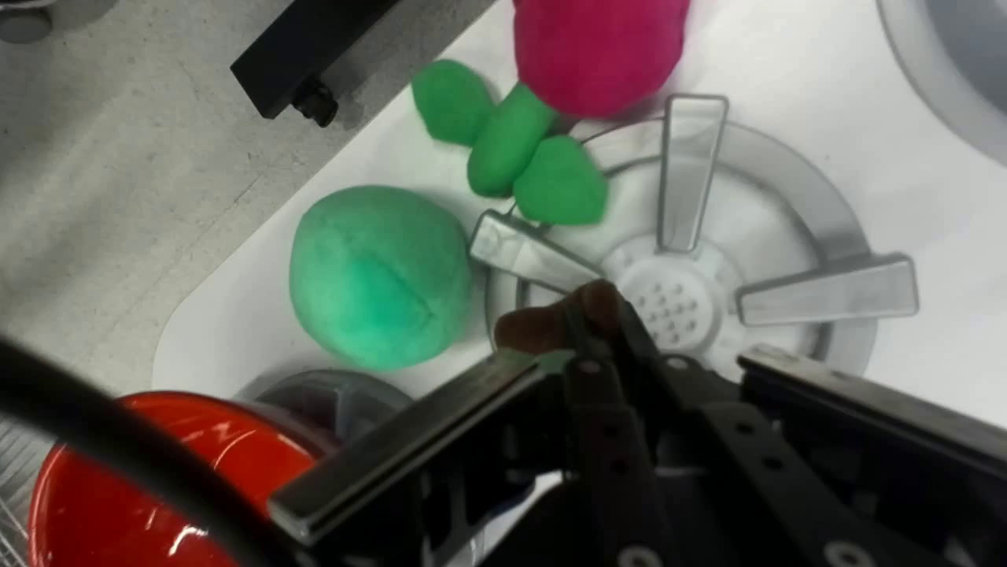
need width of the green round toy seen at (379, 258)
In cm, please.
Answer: roughly 6.2 cm
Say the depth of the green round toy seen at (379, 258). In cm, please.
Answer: roughly 17.9 cm
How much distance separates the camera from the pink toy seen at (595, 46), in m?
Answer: roughly 0.167 m
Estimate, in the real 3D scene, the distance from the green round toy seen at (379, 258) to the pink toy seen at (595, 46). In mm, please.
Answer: roughly 90 mm
